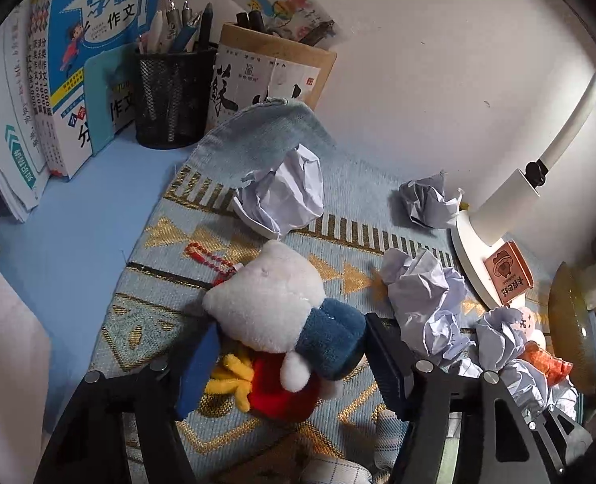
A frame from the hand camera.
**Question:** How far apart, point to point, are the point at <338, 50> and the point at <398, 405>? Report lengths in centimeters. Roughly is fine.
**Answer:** Approx. 27 centimeters

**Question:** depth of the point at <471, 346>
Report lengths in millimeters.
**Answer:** Approx. 166 millimeters

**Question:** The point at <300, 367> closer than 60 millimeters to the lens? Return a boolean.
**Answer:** False

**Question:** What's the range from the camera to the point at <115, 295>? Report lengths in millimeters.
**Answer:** Approx. 111 millimeters

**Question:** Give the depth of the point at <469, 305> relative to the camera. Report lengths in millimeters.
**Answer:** Approx. 195 millimeters

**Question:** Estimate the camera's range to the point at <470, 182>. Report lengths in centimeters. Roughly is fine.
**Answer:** Approx. 27 centimeters

